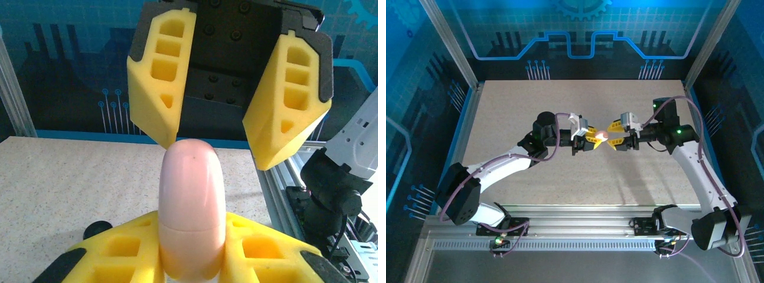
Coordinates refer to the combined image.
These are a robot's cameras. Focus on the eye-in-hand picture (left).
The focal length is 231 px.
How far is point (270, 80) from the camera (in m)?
0.11
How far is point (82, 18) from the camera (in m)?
0.56
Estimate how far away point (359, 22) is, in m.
0.53
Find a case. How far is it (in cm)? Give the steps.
Position in the image: (192, 201)
Edge pixels: (158, 210), (225, 210)
Apparent size = 225 - 158 = 67 px
Actual size: about 1.9 cm
Distance from the camera = focal length * actual size / apparent size = 231 * 1.9 / 67 = 6.6 cm
